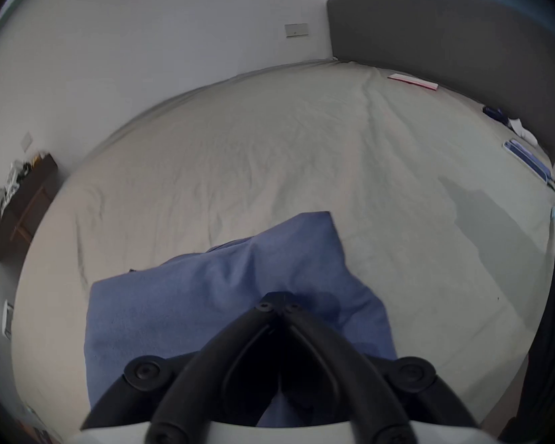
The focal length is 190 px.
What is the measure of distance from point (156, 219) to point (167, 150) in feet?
0.760

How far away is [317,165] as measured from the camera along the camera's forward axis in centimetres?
22.8

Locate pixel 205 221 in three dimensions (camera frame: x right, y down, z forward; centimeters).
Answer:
(-8.0, 0.0, 20.3)

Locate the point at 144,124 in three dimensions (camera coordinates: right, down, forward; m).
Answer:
(-0.620, -0.439, 0.667)

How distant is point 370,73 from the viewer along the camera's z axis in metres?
0.577

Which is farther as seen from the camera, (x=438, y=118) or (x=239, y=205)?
(x=438, y=118)

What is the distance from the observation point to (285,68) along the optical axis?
0.854 meters

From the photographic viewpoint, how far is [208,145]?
1.071ft

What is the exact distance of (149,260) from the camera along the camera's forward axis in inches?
7.18

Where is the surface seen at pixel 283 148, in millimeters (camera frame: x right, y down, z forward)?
(9, -109, 268)

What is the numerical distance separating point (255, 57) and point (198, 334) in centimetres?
138.7

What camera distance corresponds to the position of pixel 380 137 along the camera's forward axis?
249 mm

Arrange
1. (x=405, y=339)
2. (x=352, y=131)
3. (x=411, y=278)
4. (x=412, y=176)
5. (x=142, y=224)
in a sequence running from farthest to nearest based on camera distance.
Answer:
(x=352, y=131) → (x=142, y=224) → (x=412, y=176) → (x=411, y=278) → (x=405, y=339)

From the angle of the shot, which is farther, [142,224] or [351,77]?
[351,77]

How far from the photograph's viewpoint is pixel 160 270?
0.138 meters

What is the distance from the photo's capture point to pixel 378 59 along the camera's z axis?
0.691m

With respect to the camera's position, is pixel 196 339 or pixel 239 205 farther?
pixel 239 205

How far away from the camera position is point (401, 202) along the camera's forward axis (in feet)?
0.558

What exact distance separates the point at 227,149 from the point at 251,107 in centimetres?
21.9

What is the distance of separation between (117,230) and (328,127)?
384 mm

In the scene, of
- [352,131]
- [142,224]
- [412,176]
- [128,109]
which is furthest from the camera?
[128,109]

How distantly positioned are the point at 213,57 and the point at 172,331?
1.332 m

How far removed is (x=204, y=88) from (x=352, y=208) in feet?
3.772
